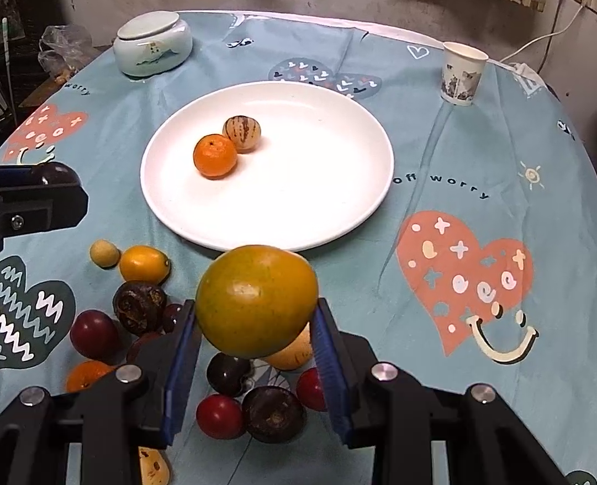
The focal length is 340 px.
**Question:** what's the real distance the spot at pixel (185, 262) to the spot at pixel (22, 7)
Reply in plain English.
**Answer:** Measured in 3D, the distance from the spot at pixel (185, 262) to the spot at pixel (22, 7) is 1602 mm.

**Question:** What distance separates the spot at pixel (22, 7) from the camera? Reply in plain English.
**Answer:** Measured from the camera, the spot at pixel (22, 7) is 831 mm away.

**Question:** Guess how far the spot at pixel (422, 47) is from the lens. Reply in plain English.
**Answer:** In camera coordinates, the spot at pixel (422, 47) has a depth of 531 mm.

